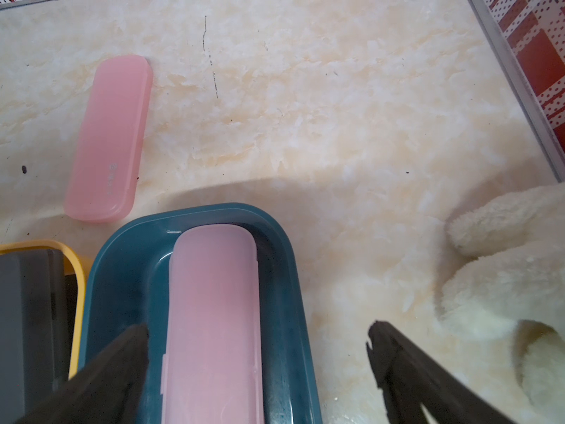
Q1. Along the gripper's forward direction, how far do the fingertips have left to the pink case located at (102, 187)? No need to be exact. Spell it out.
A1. Twenty centimetres.

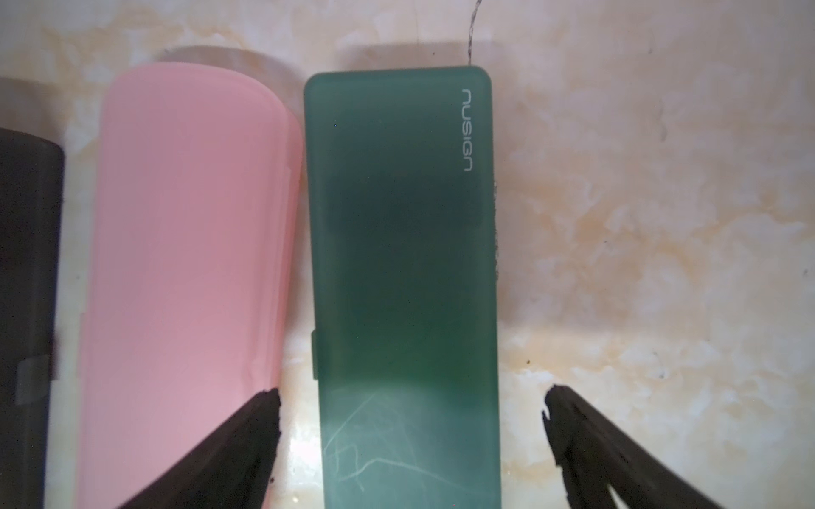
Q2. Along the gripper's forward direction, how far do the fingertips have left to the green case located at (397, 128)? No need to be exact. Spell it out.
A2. Five centimetres.

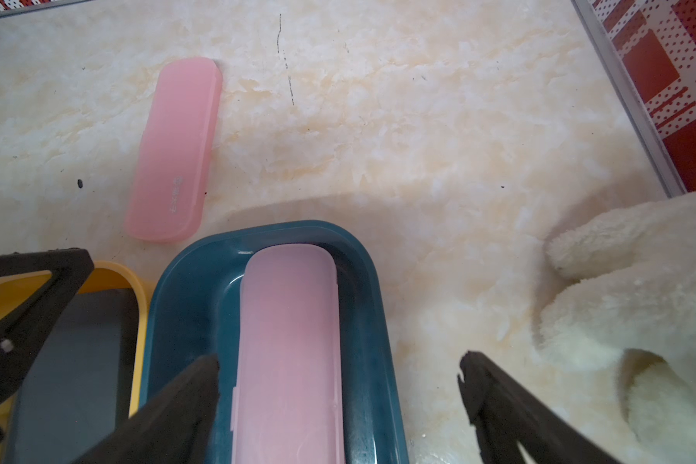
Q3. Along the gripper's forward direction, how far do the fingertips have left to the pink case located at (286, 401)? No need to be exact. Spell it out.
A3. Six centimetres.

